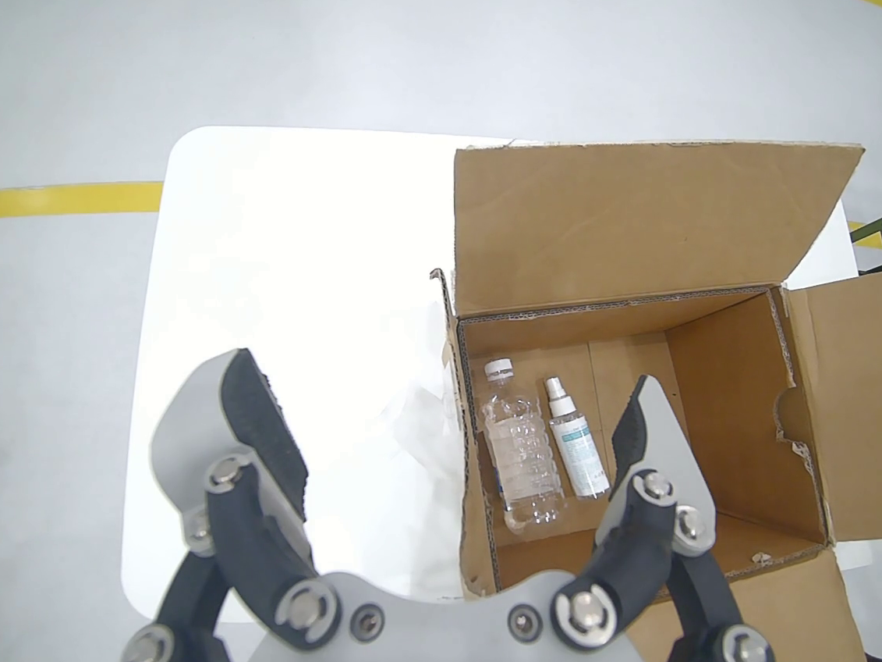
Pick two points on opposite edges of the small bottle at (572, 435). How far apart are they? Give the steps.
Real span: about 13.9 cm
Edges: (551, 377), (595, 497)
Span in pixels = sqrt((595 - 551)^2 + (497 - 377)^2) = 128 px
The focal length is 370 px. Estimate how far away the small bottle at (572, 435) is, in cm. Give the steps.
Depth = focal length * real span / span in pixels = 370 * 13.9 / 128 = 40.2 cm
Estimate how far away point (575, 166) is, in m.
0.219
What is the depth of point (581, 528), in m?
0.418
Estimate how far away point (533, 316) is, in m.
0.306
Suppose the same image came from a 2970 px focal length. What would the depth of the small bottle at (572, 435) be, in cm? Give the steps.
Depth = focal length * real span / span in pixels = 2970 * 13.9 / 128 = 322.5 cm
